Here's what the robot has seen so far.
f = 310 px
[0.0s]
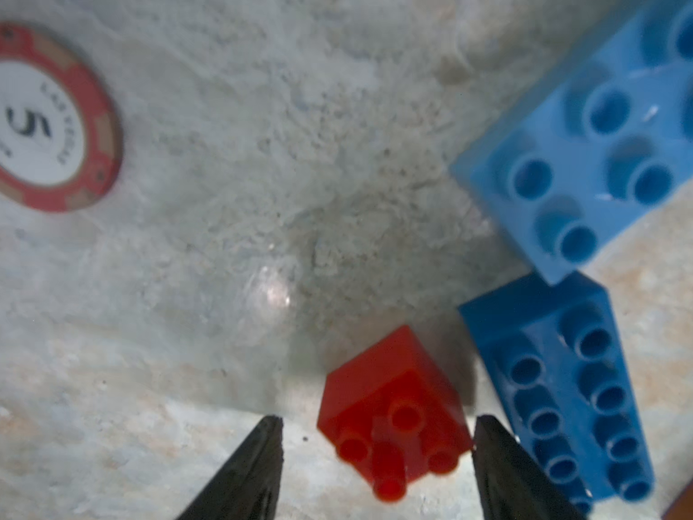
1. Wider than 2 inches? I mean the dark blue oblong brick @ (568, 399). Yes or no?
No.
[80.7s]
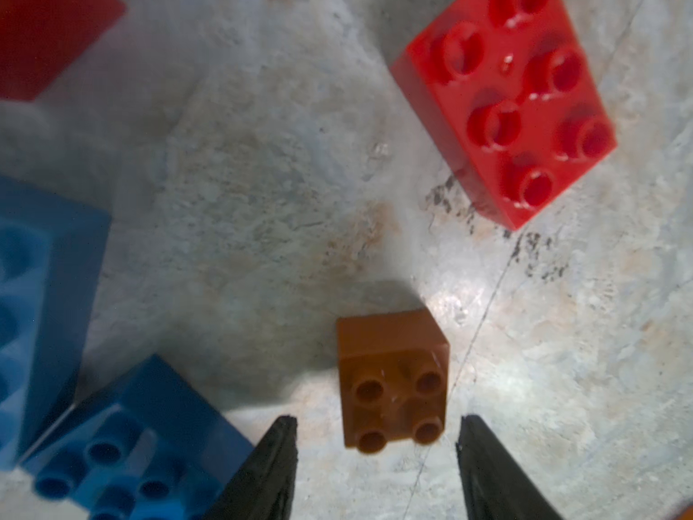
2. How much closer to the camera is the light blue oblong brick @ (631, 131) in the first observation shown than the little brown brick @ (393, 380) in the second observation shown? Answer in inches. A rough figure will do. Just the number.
1
